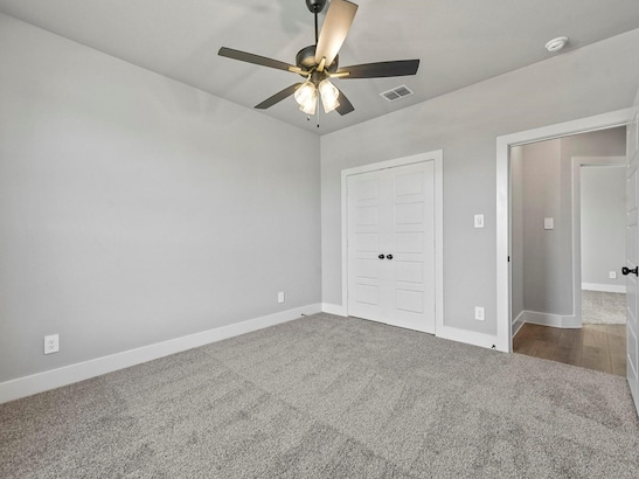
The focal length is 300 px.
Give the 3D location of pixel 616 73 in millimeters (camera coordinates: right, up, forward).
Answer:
(2216, 1250, 2407)

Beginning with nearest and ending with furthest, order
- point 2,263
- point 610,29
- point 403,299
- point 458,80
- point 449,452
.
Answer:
1. point 449,452
2. point 2,263
3. point 610,29
4. point 458,80
5. point 403,299

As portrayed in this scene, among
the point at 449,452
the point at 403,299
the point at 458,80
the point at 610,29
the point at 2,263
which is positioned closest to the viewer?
the point at 449,452

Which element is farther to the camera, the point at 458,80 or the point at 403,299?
the point at 403,299

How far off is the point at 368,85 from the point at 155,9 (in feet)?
6.15

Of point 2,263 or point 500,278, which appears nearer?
point 2,263

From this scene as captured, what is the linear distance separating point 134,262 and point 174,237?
409mm

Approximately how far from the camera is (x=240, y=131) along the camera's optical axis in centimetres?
337

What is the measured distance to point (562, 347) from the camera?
10.0 ft

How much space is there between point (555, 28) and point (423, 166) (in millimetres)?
1465

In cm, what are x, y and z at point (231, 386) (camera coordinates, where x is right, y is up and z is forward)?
(-65, -107, 216)

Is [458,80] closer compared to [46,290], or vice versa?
[46,290]

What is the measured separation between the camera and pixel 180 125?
285cm

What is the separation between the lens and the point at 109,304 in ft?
7.82

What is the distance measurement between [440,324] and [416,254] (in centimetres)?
79

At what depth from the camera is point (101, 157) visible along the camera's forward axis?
2.35 meters

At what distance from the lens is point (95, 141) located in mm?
2316

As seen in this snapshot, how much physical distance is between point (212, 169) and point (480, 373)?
3.05m

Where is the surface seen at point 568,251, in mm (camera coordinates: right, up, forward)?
(2885, -144, 3702)

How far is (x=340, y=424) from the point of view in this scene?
174 cm

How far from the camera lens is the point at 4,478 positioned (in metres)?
1.30

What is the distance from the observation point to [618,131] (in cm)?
410

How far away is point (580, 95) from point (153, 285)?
3.91 metres
